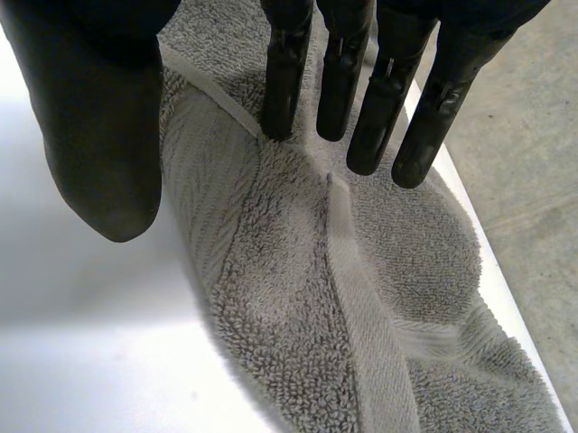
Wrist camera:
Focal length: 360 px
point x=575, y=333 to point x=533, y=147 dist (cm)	32.7
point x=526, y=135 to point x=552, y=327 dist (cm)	34.5
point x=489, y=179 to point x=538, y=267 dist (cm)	18.5
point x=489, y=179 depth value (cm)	69.2
